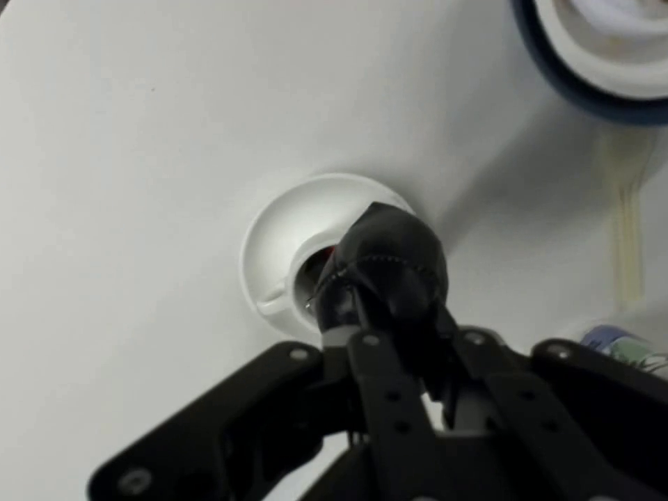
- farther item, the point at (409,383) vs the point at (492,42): the point at (492,42)
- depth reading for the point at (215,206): 32 cm
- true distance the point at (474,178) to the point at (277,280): 14 cm
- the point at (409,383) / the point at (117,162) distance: 25 cm
